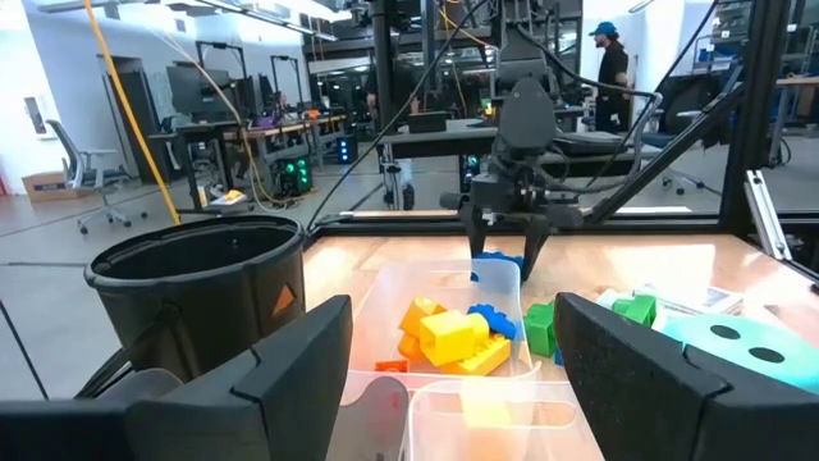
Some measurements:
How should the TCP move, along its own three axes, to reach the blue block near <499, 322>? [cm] 7.1cm right, then 15.7cm down, then 24.6cm forward
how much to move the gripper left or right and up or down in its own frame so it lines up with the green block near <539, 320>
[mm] 119mm right, then 174mm down
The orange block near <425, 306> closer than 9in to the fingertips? No
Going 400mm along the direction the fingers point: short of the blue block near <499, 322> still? No
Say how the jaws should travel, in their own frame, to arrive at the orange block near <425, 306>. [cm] 0.1cm right, then 15.1cm down, then 26.5cm forward
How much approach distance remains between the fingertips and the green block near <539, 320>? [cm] 27.6cm
